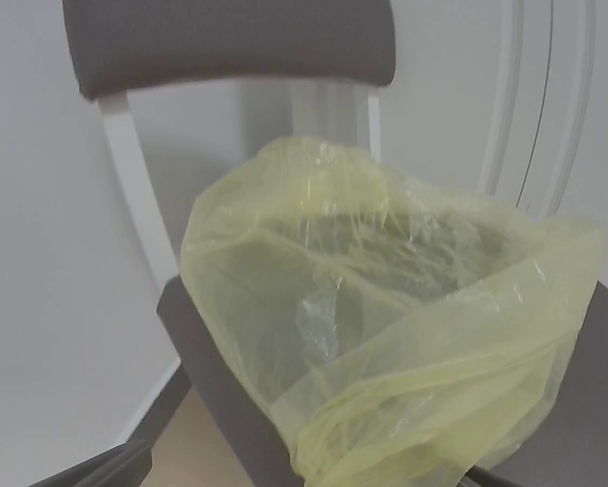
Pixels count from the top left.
Looking at this photo, what's the depth of point (130, 370)?
1. 0.63 meters 2. 1.42 meters 3. 0.95 meters 4. 0.42 meters
4.
Looking at this photo, what's the depth of point (77, 304)?
1. 0.33 meters 2. 0.69 meters 3. 0.48 meters
1.
Looking at this photo, what's the depth of point (131, 153)?
1. 0.22 meters 2. 0.44 meters 3. 0.11 meters 4. 0.05 meters
1.
Looking at this photo, what's the depth of point (299, 122)?
1. 0.49 meters 2. 0.93 meters 3. 3.25 meters 4. 1.73 meters
1.
Looking at this photo, what's the depth of point (86, 284)?
1. 0.35 meters 2. 1.06 meters 3. 0.61 meters
1.
Looking at this photo, what's the depth of point (203, 70)?
1. 0.22 meters 2. 0.15 meters
1.
What distance is there between point (86, 284) and point (130, 370)?
1. 0.31 meters 2. 0.19 meters
2.
